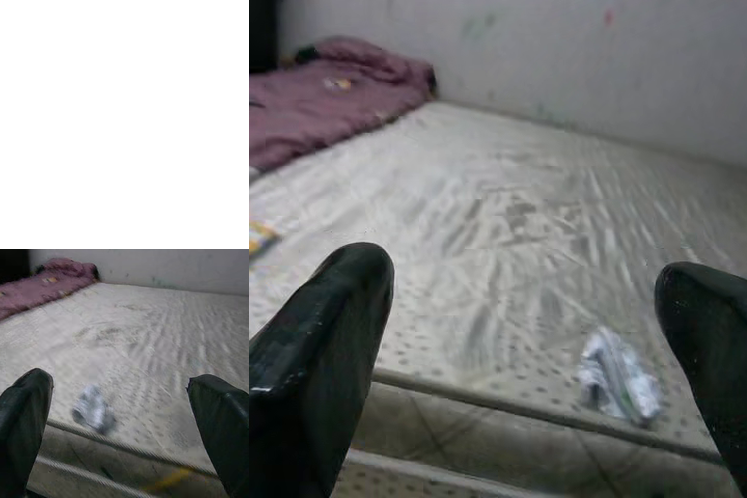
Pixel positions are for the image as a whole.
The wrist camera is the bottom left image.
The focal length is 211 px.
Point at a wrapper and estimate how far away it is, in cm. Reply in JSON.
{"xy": [93, 409], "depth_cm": 36.3}
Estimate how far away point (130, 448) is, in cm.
32.6
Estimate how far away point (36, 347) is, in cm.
61.6
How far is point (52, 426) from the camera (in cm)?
36.6
